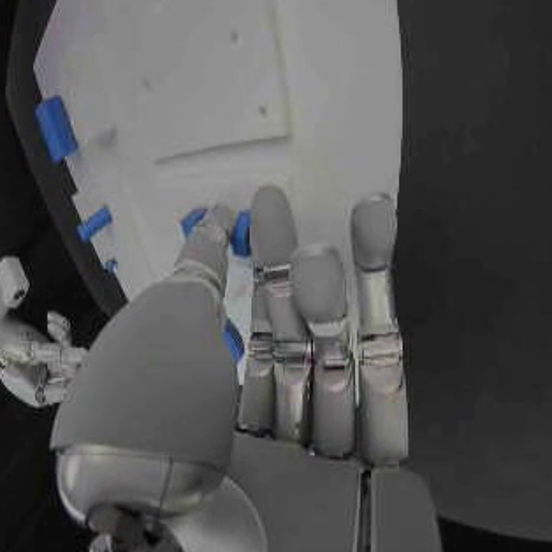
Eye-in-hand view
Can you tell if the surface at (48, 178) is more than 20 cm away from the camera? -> Yes
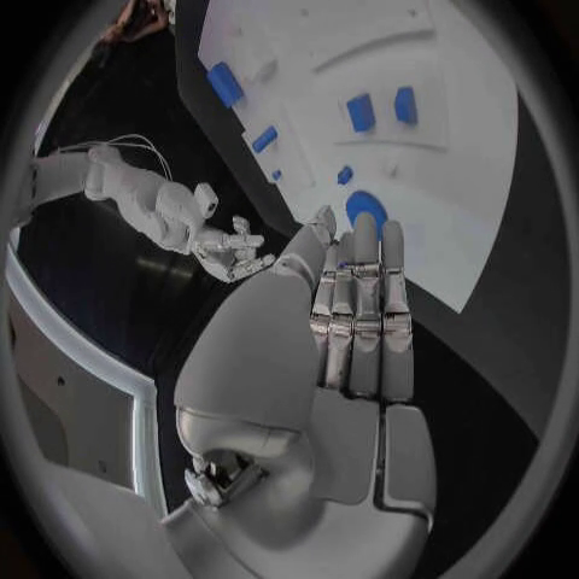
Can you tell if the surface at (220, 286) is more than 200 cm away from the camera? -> No
